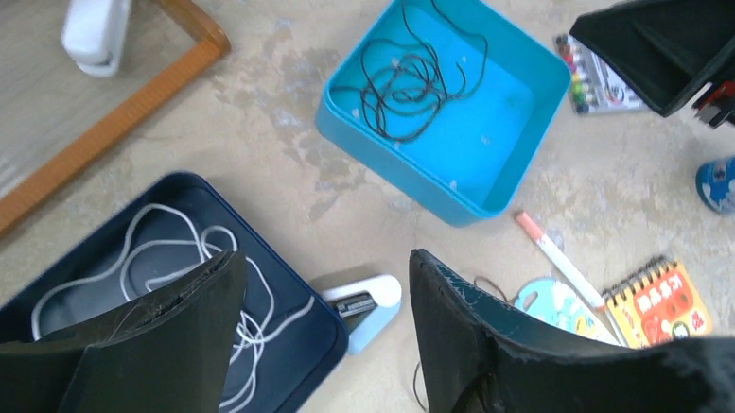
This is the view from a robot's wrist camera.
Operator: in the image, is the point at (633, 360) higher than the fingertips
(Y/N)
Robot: N.
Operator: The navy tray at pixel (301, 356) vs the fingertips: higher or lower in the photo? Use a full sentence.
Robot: In the photo, the navy tray at pixel (301, 356) appears lower than the fingertips.
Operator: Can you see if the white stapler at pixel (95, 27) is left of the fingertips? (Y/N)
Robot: Y
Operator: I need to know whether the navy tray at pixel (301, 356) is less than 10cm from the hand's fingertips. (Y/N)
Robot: N
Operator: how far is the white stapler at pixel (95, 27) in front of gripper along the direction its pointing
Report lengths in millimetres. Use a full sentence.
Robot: The forward distance from the fingertips along the tool axis to the white stapler at pixel (95, 27) is 214mm.
